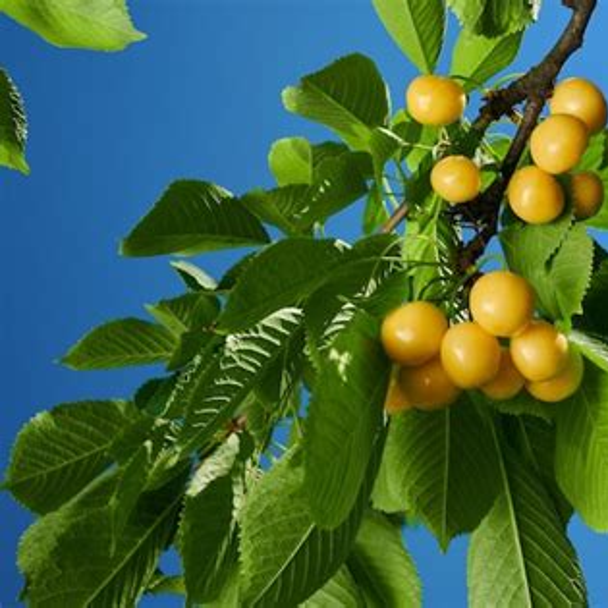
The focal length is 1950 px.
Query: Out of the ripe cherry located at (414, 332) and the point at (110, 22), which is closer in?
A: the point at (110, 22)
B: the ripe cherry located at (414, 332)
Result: B: the ripe cherry located at (414, 332)
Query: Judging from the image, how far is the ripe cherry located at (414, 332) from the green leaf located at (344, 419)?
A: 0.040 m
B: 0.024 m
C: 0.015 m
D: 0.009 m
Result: A: 0.040 m
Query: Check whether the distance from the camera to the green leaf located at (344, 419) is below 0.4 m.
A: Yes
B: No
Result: B: No
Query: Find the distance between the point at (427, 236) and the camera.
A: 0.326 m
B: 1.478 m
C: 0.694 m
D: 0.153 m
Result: C: 0.694 m
